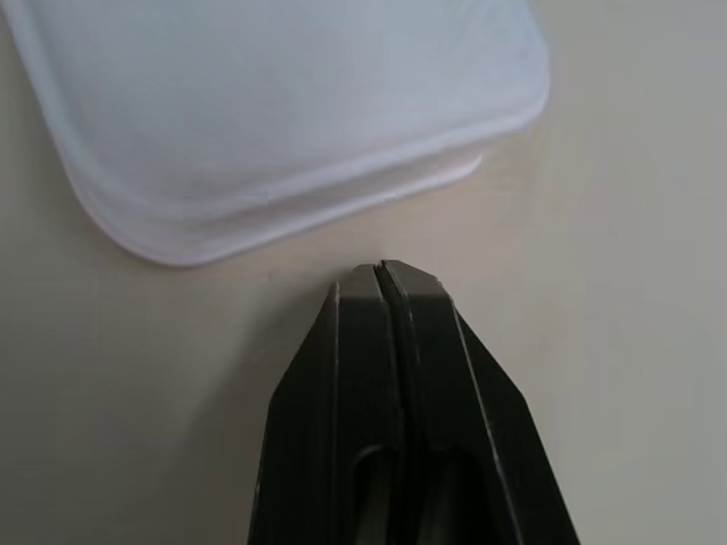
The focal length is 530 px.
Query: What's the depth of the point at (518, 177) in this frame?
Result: 11.9 cm
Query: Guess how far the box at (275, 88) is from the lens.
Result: 8.4 cm
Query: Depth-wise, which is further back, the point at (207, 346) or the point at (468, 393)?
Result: the point at (207, 346)
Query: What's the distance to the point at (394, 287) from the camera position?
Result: 7.7 cm
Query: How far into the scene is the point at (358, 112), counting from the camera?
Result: 8.8 cm
